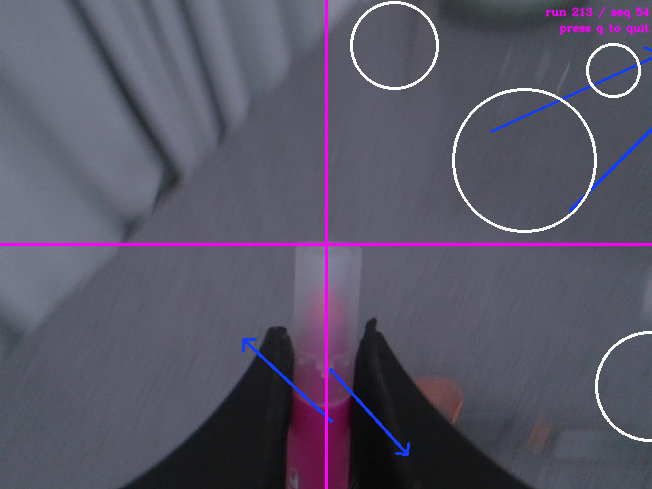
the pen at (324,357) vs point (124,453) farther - point (124,453)
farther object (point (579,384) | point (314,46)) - point (314,46)
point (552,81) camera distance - 64.3 cm
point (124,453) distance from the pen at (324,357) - 35.9 cm
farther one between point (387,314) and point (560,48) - point (560,48)
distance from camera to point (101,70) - 48.4 cm
